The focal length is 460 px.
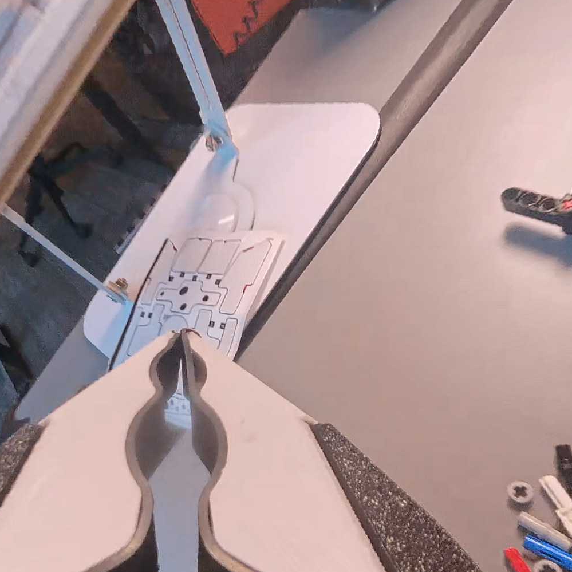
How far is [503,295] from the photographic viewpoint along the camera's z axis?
0.227 metres

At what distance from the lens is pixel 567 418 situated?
18.9 cm

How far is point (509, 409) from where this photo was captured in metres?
0.199

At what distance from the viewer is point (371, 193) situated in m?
0.298

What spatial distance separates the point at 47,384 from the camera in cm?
35.8

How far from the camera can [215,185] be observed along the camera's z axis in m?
0.366

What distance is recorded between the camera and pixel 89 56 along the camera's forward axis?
8.42 inches

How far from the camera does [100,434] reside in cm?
8.3

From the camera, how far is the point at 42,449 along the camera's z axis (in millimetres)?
77
